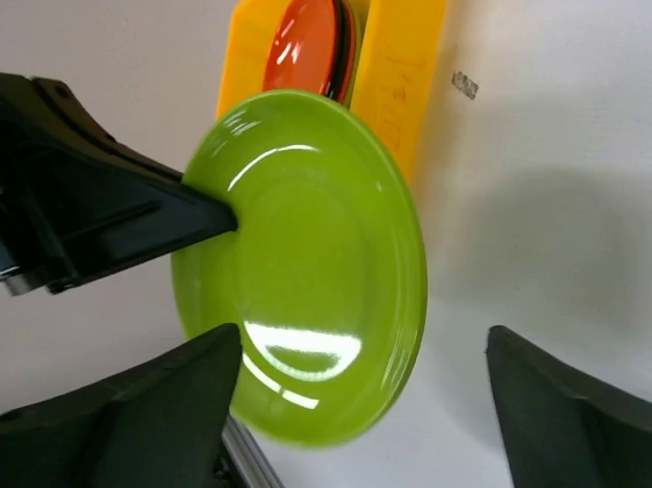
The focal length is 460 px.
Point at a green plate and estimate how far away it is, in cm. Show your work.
Location: (319, 278)
Endpoints: (299, 92), (299, 444)
Size in pixels = 444 - 92 = 352 px
True size ≈ 14.6 cm
Depth = focal length × true size / size in pixels = 460 × 14.6 / 352 = 19.1 cm
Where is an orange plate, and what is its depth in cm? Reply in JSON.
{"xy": [303, 47], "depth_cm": 41.7}
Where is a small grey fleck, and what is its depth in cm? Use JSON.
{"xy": [464, 84], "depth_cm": 30.1}
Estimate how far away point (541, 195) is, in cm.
24.3
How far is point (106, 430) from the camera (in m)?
0.076
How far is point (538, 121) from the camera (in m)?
0.249
